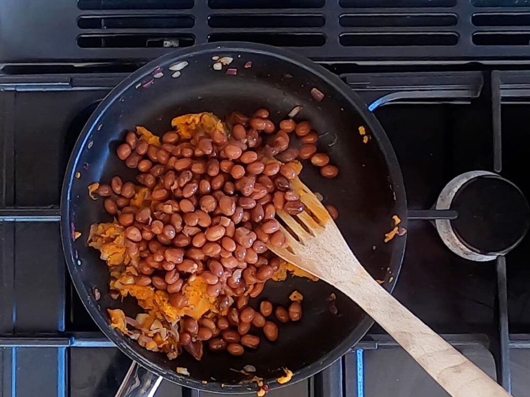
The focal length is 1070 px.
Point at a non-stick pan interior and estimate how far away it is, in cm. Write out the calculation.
Location: (341, 192)
Edges: (137, 72), (362, 334)
Size in the image = √((362 − 137)² + (334 − 72)²) = 345 px
Actual size ≈ 29.4 cm
Depth = focal length × actual size ÷ size in the image = 1070 × 29.4 ÷ 345 = 91.2 cm
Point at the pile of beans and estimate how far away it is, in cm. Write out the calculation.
Location: (215, 219)
Edges: (189, 350), (229, 115)
Size in the image = √((229 − 189)² + (350 − 115)²) = 238 px
Actual size ≈ 19.8 cm
Depth = focal length × actual size ÷ size in the image = 1070 × 19.8 ÷ 238 = 89.0 cm
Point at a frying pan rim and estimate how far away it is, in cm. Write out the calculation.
Location: (137, 79)
Edges: (97, 325), (352, 92)
Size in the image = √((352 − 97)² + (325 − 92)²) = 345 px
Actual size ≈ 27.2 cm
Depth = focal length × actual size ÷ size in the image = 1070 × 27.2 ÷ 345 = 84.4 cm
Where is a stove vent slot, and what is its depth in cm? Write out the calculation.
Location: (397, 39)
Edges: (339, 39), (458, 39)
Size in the image = 458 − 339 = 119 px
Actual size ≈ 10.1 cm
Depth = focal length × actual size ÷ size in the image = 1070 × 10.1 ÷ 119 = 90.8 cm
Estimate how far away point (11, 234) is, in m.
0.886
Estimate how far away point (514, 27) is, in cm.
90.2
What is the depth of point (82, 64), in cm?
89.9
